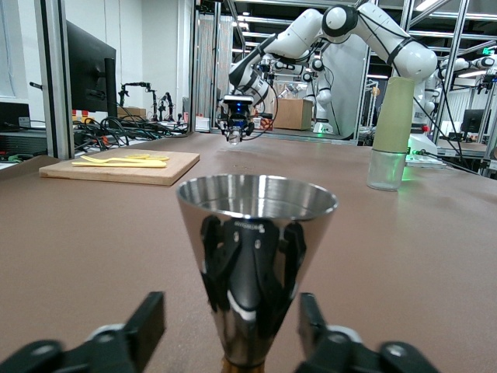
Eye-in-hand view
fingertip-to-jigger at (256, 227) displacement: Right by 0.5 inches, up by 2.4 inches, back by 3.6 inches
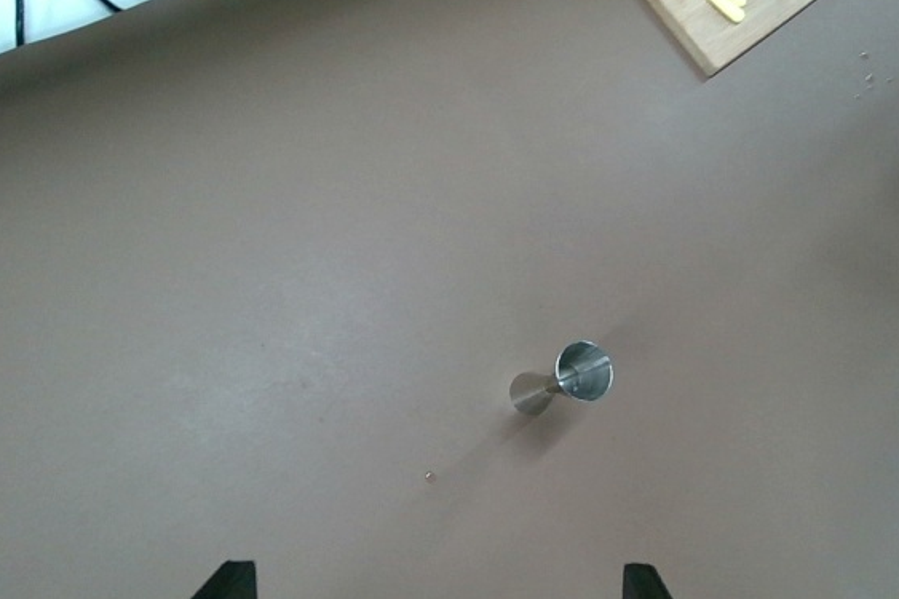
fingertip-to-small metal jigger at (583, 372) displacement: Right by 3.6 inches, up by 0.3 inches, forward by 13.0 inches
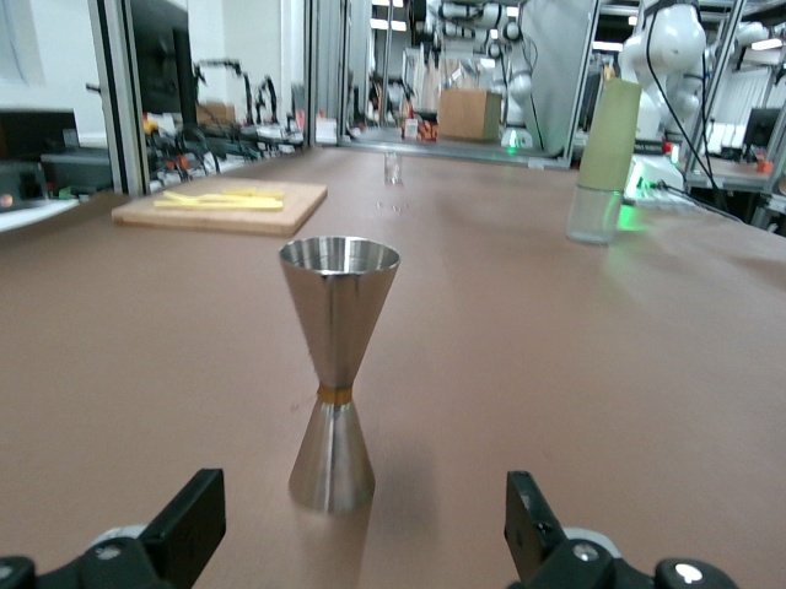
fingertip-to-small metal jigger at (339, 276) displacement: Left by 0.4 inches, up by 2.7 inches, forward by 0.7 inches
